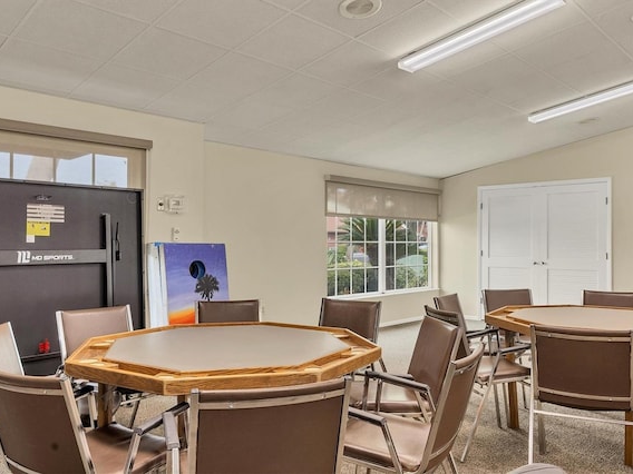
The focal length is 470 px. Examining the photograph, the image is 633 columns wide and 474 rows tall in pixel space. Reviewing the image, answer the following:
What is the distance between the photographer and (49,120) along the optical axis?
380 cm

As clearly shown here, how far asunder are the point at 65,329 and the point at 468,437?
2.50 metres

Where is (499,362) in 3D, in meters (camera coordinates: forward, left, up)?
(3.17, -1.25, -0.85)

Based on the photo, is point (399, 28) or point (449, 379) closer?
point (449, 379)

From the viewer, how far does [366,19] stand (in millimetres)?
3095

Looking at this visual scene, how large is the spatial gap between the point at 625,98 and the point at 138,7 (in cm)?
506

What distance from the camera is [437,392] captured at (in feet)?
7.35

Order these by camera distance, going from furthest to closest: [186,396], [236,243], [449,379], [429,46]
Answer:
[236,243] → [429,46] → [186,396] → [449,379]

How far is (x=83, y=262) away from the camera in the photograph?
383 centimetres

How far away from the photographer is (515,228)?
7266 millimetres

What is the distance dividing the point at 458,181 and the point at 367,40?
5.06 metres

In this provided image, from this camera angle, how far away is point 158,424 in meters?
1.67

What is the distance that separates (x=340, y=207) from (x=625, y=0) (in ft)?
12.9

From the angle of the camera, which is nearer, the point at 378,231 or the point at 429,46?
the point at 429,46

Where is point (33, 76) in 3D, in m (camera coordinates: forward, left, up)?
(3.49, 2.04, 1.17)

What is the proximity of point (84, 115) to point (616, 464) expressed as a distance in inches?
178

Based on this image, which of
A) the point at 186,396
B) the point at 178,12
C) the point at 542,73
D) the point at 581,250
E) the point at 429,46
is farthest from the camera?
the point at 581,250

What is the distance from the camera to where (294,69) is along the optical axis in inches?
147

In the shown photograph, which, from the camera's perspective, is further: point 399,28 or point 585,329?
point 399,28

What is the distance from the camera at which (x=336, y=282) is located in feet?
21.8

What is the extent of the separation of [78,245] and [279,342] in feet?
7.44

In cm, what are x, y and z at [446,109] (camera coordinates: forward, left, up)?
(493, -137, 134)

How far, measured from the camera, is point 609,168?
21.0 ft
